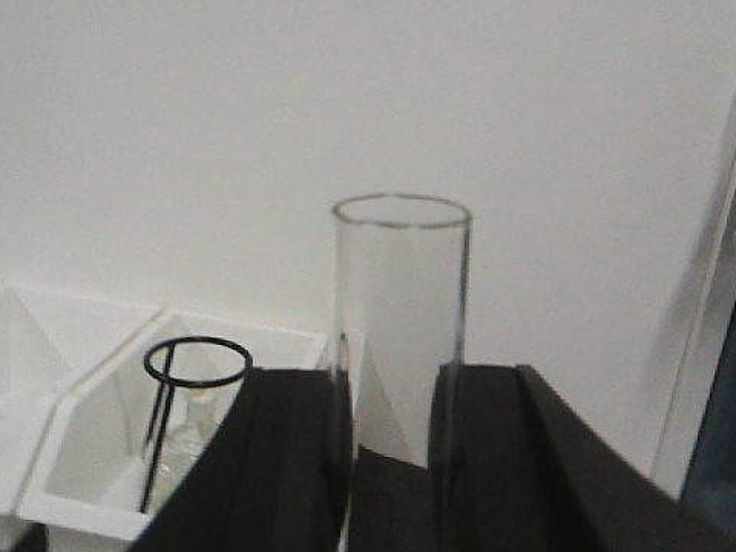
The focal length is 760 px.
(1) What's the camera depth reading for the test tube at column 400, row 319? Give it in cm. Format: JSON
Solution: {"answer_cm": 11.8}
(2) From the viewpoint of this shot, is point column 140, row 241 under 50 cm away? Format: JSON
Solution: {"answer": false}
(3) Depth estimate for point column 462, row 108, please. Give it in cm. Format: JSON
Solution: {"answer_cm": 62.3}
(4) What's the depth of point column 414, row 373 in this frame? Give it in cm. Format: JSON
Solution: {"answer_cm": 11.3}
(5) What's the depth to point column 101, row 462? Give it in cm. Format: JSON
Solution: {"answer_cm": 60.9}
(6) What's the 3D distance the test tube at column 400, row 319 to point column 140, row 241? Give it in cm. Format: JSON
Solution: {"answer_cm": 62.2}
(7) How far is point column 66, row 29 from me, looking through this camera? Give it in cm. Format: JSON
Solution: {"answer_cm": 64.6}
